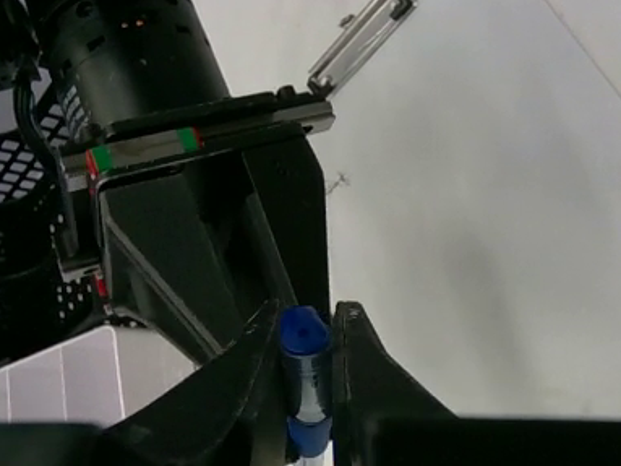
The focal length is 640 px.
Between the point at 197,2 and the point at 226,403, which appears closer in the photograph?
the point at 226,403

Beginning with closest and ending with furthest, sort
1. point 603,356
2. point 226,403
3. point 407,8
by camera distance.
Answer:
point 226,403 < point 603,356 < point 407,8

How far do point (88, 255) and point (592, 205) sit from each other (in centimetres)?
23.6

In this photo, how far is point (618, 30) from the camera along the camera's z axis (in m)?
0.313

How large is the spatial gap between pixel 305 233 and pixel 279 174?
0.059 feet

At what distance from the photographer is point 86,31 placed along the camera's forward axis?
205 mm

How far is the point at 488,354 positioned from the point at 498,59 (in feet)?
0.549

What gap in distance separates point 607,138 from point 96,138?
0.247 meters

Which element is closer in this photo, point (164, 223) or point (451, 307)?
point (164, 223)

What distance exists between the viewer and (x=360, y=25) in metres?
0.433

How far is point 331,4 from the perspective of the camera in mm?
469

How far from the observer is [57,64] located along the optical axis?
0.213m

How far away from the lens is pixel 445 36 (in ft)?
1.281

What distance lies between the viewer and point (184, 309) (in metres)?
0.158

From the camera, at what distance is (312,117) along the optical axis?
19.1 centimetres

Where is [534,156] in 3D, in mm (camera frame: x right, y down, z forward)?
(120, -41, 336)

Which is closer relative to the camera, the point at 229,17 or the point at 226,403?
the point at 226,403

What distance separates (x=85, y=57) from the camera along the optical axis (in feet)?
0.672

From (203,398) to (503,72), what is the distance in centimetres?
31.7

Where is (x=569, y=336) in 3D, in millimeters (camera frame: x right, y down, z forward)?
(129, 52, 309)

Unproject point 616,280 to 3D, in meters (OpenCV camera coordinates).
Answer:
(0.147, 0.023, 0.296)

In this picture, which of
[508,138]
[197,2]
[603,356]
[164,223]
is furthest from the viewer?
[197,2]

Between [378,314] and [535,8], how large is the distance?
0.656ft
